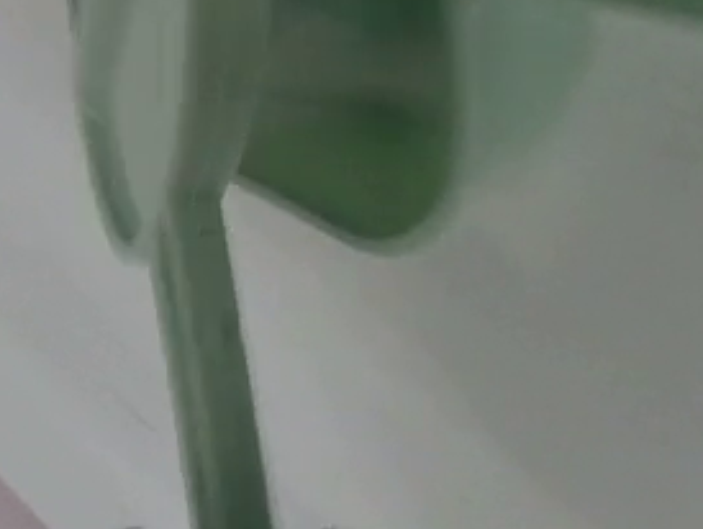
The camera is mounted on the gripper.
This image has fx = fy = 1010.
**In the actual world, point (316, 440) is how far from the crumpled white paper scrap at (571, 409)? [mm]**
Not in frame.

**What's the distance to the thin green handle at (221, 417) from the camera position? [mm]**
144 millimeters.

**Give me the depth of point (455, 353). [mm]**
236 millimeters.

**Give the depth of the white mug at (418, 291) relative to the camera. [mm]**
Not in frame.

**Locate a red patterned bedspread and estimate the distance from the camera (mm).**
No red patterned bedspread in this image.

